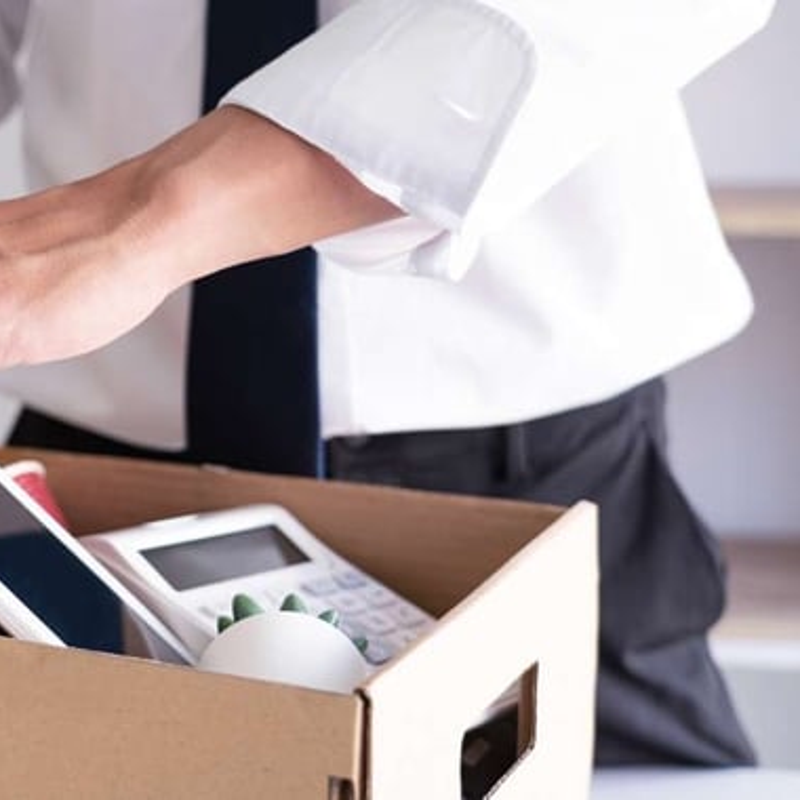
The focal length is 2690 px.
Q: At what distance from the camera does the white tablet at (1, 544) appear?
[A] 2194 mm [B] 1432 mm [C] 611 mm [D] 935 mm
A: D
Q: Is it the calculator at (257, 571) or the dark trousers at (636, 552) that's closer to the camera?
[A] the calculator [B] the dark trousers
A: A
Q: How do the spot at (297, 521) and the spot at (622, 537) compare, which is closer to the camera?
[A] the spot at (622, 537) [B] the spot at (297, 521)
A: B
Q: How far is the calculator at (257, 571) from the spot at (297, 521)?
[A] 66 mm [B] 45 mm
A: A
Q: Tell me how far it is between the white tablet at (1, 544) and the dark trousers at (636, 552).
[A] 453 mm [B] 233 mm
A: A
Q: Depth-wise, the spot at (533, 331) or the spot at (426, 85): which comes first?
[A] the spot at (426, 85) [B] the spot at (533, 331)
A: A
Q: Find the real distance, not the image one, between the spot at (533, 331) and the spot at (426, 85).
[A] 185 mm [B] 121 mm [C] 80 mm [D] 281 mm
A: D
